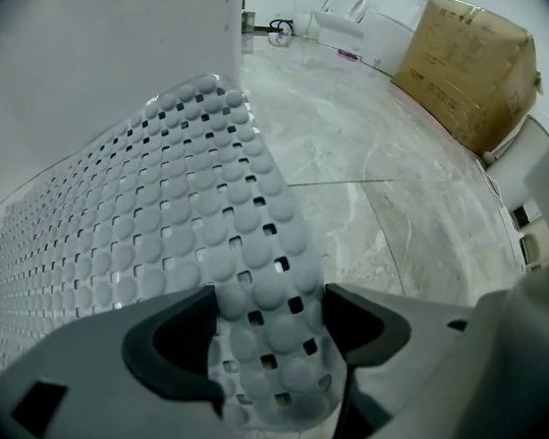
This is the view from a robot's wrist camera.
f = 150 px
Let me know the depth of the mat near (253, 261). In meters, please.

0.093

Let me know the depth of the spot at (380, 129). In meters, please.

0.239

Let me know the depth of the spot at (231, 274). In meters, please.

0.090

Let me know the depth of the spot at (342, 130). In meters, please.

0.213

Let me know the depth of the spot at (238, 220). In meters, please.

0.100

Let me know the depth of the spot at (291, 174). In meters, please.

0.160

